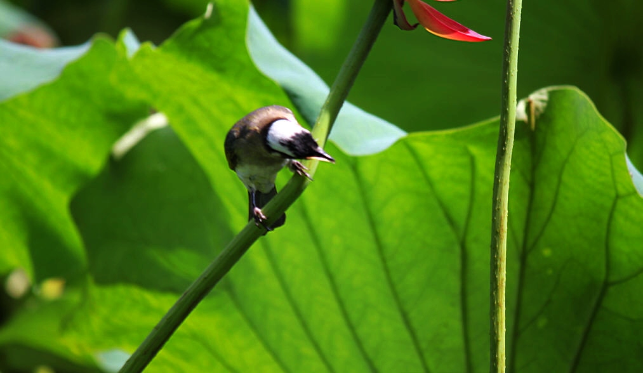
For this image, determine the depth of the small bird perched located at (268, 153).
Close to 29.5 in.
